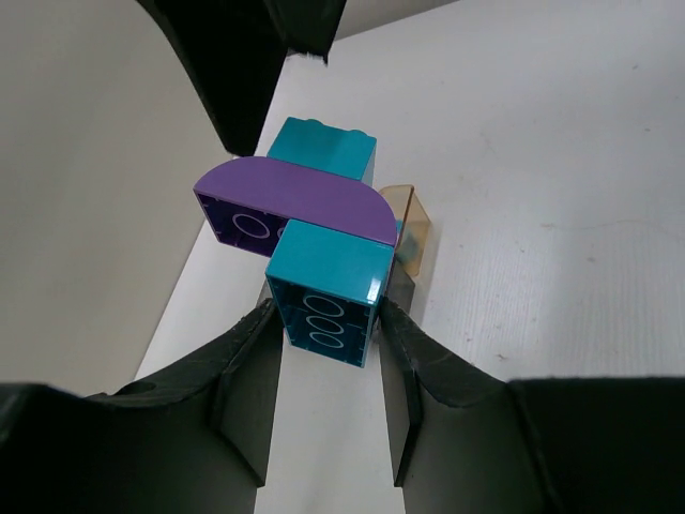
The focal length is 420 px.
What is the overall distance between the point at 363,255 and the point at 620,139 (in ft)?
1.388

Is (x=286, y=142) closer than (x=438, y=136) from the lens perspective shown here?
Yes

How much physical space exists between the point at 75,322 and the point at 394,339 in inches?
22.81

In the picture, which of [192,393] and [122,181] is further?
[122,181]

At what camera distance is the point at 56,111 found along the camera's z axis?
522 mm

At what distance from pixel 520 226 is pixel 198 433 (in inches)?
16.46

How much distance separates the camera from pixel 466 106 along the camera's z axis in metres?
0.539

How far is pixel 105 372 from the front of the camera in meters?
0.582

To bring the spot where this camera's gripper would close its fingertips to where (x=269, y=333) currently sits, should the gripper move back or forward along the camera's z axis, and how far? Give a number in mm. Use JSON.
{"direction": "back", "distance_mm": 30}

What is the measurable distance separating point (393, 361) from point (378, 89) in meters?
0.622

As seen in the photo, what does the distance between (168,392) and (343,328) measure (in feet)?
0.228

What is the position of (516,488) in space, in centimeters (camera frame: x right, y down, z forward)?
(1.5, 2.0, 3.7)

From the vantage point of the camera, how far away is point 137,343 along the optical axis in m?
0.621

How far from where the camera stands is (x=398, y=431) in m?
0.091

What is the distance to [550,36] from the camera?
1.718 ft

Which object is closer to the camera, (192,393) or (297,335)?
(192,393)

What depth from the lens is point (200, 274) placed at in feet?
2.128

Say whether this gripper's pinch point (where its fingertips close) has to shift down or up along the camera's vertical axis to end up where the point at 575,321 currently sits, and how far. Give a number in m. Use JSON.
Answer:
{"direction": "down", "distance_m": 0.035}

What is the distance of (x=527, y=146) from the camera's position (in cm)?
46.6

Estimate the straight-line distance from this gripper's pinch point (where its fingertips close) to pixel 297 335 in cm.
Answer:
1.7

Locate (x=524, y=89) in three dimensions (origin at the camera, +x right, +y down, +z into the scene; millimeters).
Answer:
(218, -211, 504)

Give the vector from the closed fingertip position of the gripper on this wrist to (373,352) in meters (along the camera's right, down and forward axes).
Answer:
(0.035, 0.079, 0.293)

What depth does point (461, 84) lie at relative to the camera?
563 millimetres

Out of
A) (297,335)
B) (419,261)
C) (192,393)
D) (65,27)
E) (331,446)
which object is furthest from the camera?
(65,27)

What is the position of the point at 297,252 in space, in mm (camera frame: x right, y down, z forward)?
(-13, -3, 114)

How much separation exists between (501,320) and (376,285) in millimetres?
317

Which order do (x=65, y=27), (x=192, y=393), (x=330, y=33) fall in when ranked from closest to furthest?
1. (x=192, y=393)
2. (x=330, y=33)
3. (x=65, y=27)
